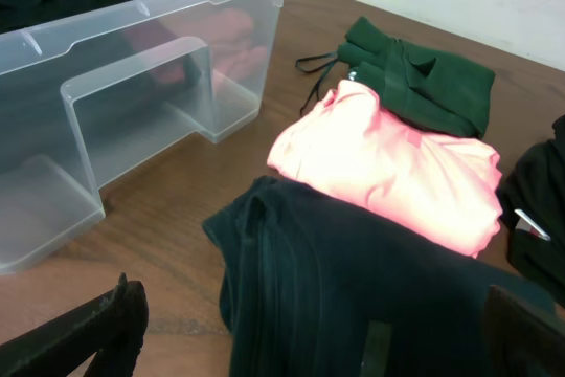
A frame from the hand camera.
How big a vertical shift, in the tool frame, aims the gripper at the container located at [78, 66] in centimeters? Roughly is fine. up: 6
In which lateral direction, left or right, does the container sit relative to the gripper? left
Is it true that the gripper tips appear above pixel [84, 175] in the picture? no
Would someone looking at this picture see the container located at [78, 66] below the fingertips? no
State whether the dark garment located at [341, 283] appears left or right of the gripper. right
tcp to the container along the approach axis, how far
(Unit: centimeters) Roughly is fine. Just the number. 11
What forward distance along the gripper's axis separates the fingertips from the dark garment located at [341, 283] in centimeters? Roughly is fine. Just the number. 7
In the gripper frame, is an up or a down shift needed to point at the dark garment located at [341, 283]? down
